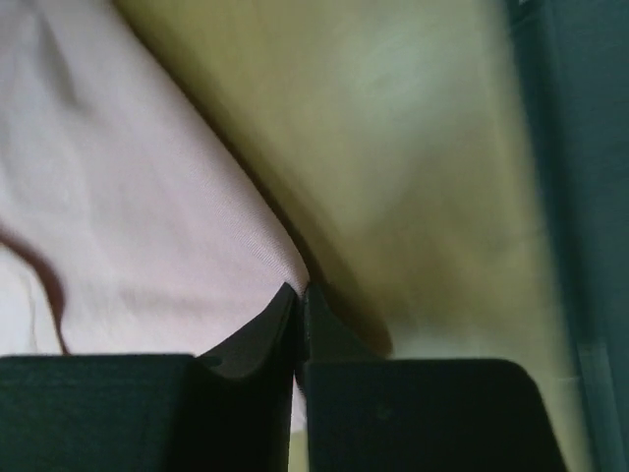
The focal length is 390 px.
> If the gripper were to line up with the pink fabric at (162, 248), would it shift left or right?
left
> How much farther forward along the gripper's pointing direction is the pink fabric at (162, 248) than the fingertips?
roughly 3.5 centimeters
